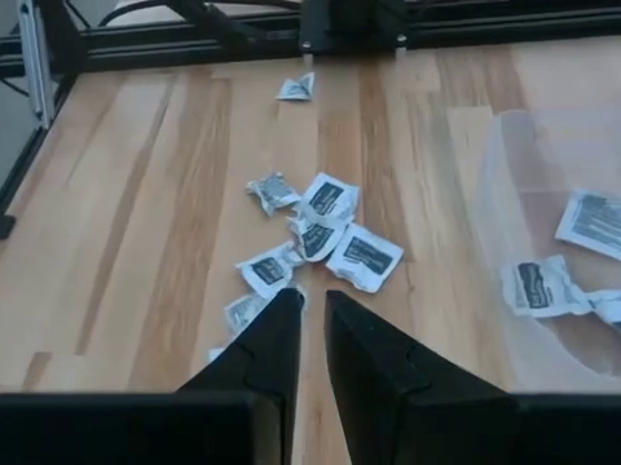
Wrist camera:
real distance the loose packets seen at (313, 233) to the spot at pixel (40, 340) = 9.6 inches
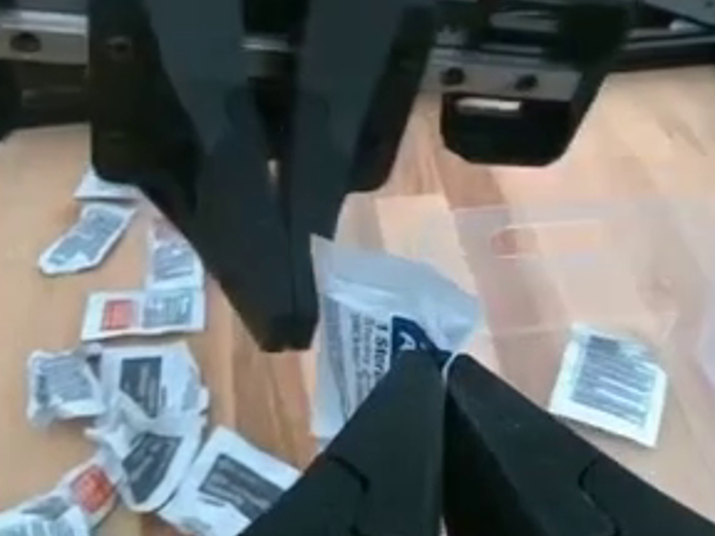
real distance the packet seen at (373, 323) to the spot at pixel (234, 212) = 1.5 inches
